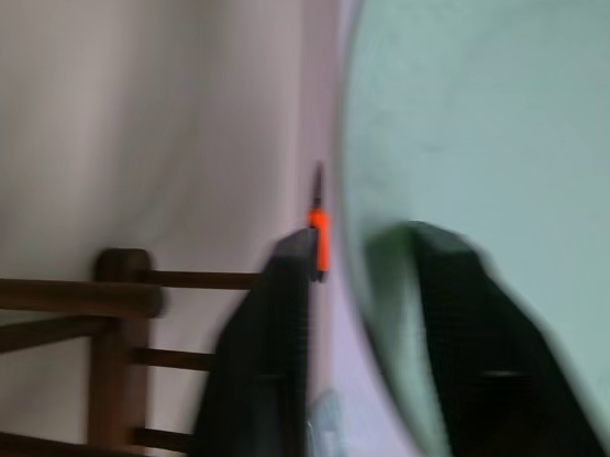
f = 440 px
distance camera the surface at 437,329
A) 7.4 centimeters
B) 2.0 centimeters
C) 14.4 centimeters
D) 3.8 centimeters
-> A
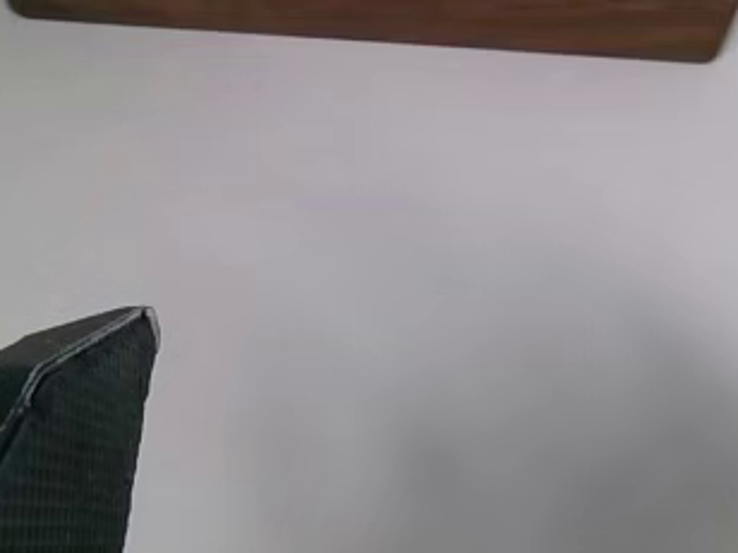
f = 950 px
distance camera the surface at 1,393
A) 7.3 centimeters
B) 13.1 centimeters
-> A
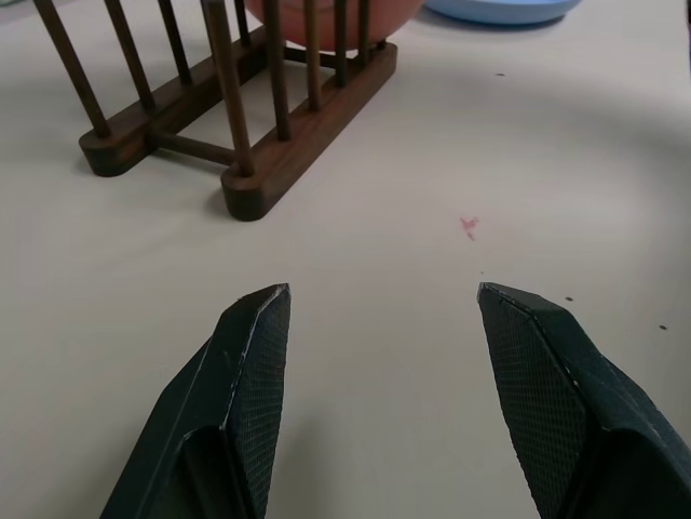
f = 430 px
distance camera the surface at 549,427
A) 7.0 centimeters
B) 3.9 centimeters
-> A
